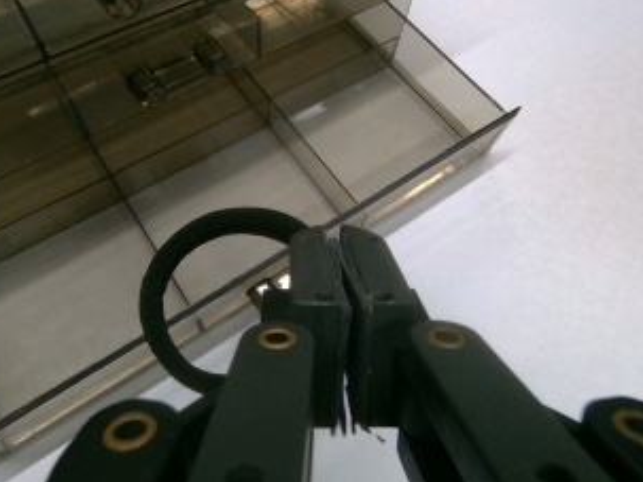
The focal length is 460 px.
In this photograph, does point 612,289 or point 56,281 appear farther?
point 612,289

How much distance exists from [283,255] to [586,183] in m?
0.151

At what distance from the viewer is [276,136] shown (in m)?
0.206

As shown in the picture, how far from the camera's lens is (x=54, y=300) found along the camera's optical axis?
0.163 m

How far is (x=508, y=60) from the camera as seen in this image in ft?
0.817

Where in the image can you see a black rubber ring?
(153,296)

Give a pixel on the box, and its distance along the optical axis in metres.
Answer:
[47, 175], 0.182 metres

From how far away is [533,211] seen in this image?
0.207 metres

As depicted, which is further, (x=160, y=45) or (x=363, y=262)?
(x=160, y=45)

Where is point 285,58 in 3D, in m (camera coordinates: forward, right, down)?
(0.212, -0.017, -0.085)

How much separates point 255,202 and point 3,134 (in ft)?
0.303

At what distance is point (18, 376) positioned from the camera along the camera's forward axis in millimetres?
150

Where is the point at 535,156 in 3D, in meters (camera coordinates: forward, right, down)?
(0.222, 0.099, -0.039)

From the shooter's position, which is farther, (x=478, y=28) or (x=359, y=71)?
(x=478, y=28)

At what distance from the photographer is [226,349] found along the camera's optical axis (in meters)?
0.165

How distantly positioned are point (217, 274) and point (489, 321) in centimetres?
10.6

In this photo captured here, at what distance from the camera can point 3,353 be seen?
0.153 m

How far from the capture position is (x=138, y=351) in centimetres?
13.8

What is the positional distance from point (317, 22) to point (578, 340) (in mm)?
159
